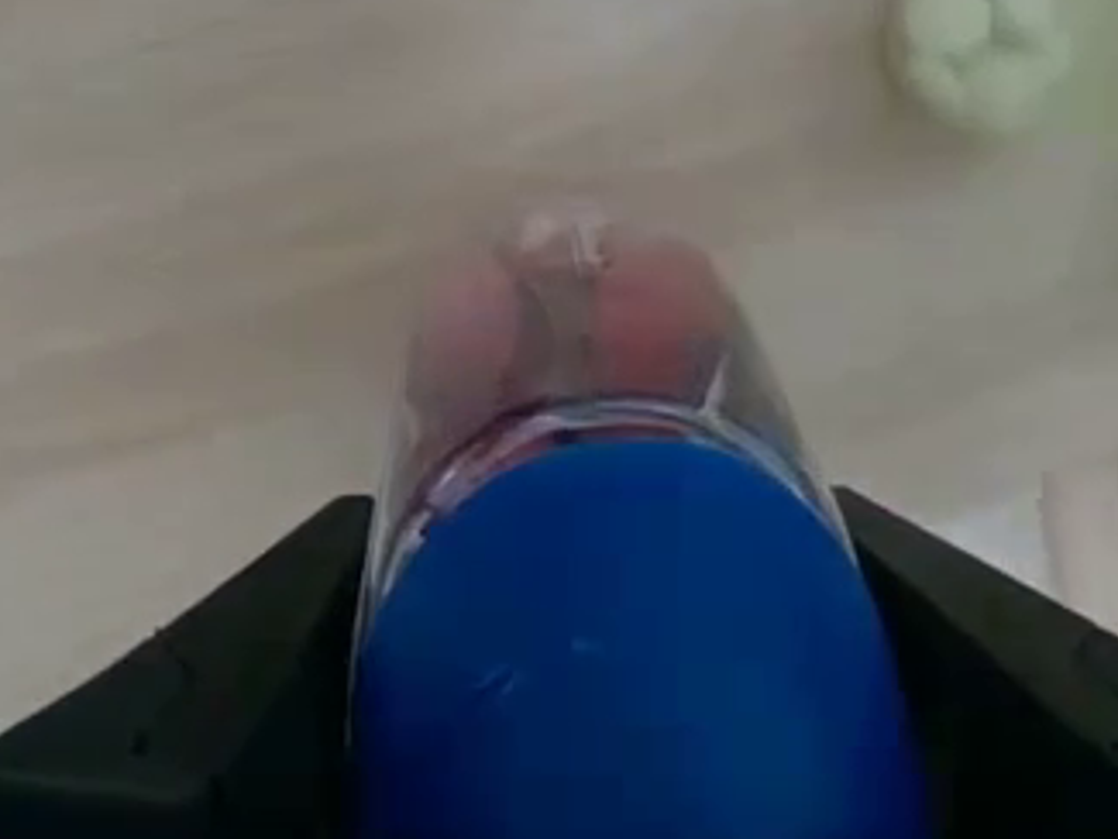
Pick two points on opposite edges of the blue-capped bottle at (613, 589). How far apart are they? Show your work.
Physical span ≈ 3.4 cm
Edge pixels: (369, 589), (868, 589)
Span in the image = 868 − 369 = 499 px
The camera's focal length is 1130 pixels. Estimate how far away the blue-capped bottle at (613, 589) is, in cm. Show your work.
Distance from the camera = focal length × physical span / span in the image = 1130 × 3.4 / 499 = 7.7 cm
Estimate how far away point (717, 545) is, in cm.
7.3
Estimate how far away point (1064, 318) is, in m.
0.16
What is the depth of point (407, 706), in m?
0.07
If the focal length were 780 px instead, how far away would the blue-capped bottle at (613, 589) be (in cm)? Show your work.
Distance from the camera = focal length × physical span / span in the image = 780 × 3.4 / 499 = 5.3 cm
